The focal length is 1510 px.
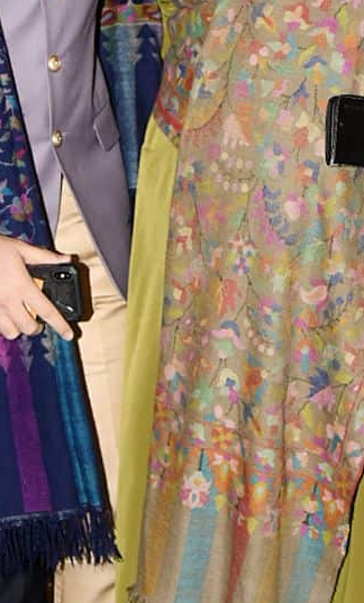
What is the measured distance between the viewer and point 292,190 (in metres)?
1.88

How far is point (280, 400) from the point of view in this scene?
6.38ft

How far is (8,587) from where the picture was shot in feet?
8.46

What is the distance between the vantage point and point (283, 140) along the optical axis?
73.8 inches

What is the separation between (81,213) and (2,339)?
0.71 feet

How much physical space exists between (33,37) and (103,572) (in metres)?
0.75

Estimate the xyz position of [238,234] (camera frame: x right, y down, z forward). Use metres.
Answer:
(0.07, -0.09, 1.92)

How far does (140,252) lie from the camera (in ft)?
6.78

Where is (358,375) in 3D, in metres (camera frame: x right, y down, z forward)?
(0.22, 0.09, 1.91)

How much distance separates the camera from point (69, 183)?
202 centimetres

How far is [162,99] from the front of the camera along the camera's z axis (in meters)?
2.06

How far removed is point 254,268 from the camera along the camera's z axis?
1920mm

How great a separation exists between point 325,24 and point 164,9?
32cm

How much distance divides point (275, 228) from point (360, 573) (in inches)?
19.0

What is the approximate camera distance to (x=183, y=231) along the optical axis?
1.98 meters

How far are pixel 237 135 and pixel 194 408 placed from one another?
366 mm

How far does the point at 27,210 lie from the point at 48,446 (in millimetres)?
314

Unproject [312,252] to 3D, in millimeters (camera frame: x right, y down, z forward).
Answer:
(164, -62, 1889)
